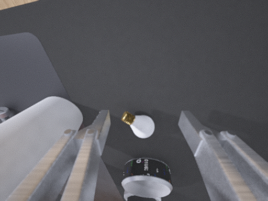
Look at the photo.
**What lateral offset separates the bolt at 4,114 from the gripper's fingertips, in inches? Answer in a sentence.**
Relative to the jaws, the side-to-side position of the bolt at 4,114 is 7.1 inches to the left.

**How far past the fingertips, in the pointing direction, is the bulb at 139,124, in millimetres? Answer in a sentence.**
Moving straight along its axis, the tool tip reaches the level of the bulb at 139,124 after 8 millimetres.

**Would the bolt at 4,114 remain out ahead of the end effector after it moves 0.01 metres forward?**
yes

